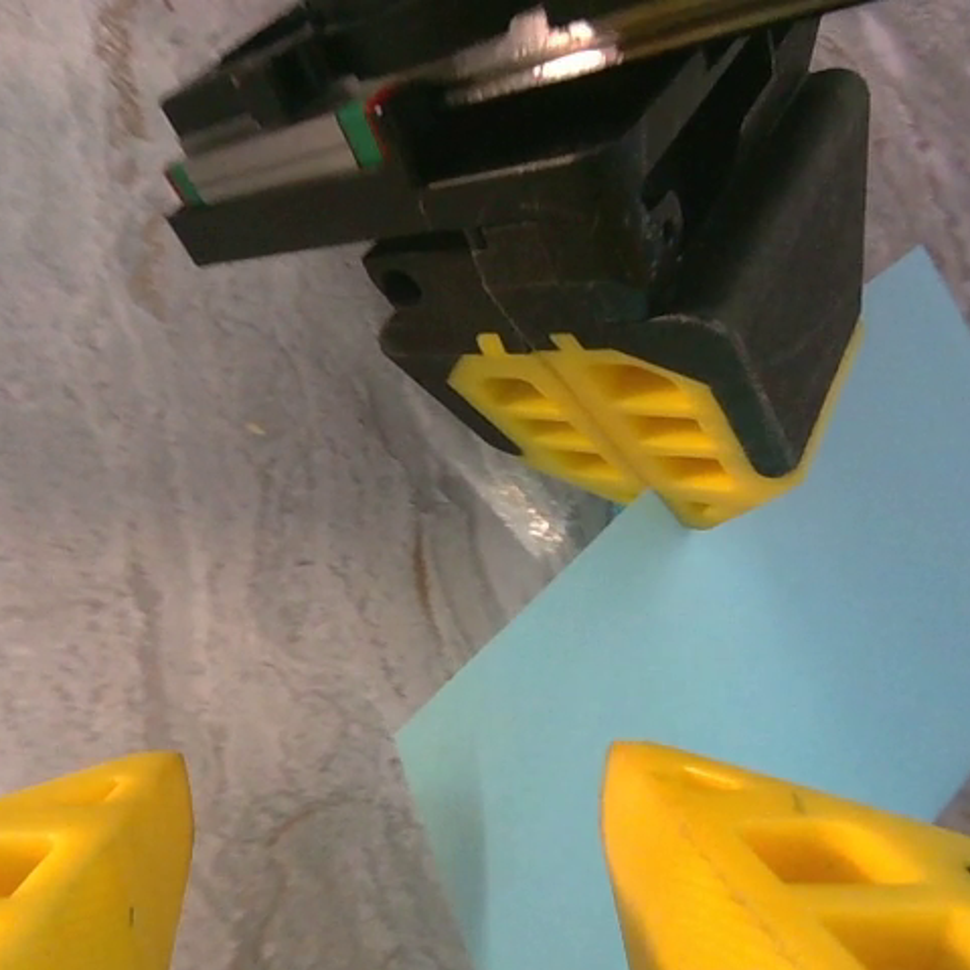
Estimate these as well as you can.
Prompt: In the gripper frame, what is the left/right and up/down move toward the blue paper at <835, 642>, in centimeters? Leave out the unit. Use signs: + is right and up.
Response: 9.1, -2.6

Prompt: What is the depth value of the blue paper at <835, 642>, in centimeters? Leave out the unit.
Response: 16.1

